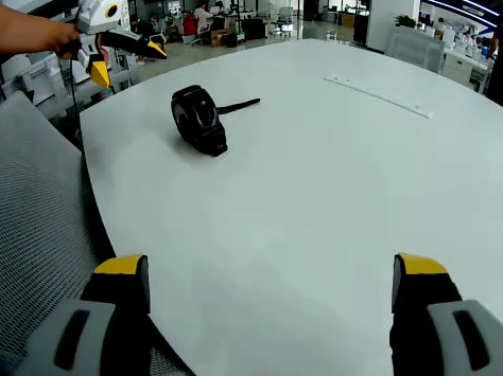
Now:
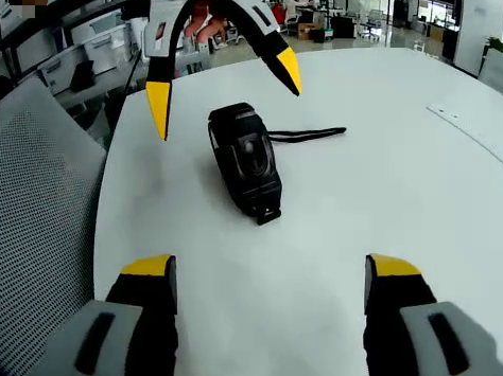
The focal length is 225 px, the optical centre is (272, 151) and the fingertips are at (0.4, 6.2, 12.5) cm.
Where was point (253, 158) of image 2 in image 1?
[207, 110]
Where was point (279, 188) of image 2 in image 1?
[223, 131]
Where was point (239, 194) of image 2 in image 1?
[199, 137]
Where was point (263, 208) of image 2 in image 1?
[216, 145]
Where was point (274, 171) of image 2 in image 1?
[218, 121]
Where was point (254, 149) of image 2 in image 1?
[207, 104]
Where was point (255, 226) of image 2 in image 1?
[212, 158]
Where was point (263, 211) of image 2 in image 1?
[217, 146]
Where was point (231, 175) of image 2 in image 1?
[192, 128]
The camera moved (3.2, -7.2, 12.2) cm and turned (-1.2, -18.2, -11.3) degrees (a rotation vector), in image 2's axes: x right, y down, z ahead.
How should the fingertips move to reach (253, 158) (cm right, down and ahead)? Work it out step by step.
Same point in image 1: (207, 110)
Lens distortion: too large to triangulate
Depth by eye ≈ 17.9 cm
Right of the camera = (x − centre x) × depth / focal length = (253 − 272) × 17.9 / 225 = -1.5 cm
Down from the camera = (y − centre y) × depth / focal length = (158 − 151) × 17.9 / 225 = 0.6 cm
Offset = (right, down, depth) − fingertips = (-1.5, 0.6, 17.9) − (0.4, 6.2, 12.5) = (-1.9, -5.6, 5.4) cm
Would the fingertips close on that exact spot? no
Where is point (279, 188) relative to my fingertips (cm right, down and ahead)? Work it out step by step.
Same point in image 1: (223, 131)
Lens distortion: small
Corrected for the turn = (223, 131) rotated by (1.2, 18.2, 11.3) degrees = (300, 124)
Shift in y = 124 − 188 = -64 px
Pixels from centre = 124 − 151 = -27 px
Depth = (focal length × move down − pixels from centre × move ahead) / shift = (225 × (-7.2) − (-27) × 12.2) / (-64) = (-1620 − (-329.4)) / (-64) = -1290.6 / (-64) = 20.2 cm
Right of the camera = (x − centre x) × depth / focal length = (279 − 272) × 20.2 / 225 = 0.6 cm
Down from the camera = (y − centre y) × depth / focal length = (188 − 151) × 20.2 / 225 = 3.3 cm
Offset = (right, down, depth) − fingertips = (0.6, 3.3, 20.2) − (0.4, 6.2, 12.5) = (0.2, -2.9, 7.7) cm
Would the fingertips close on that exact spot? no
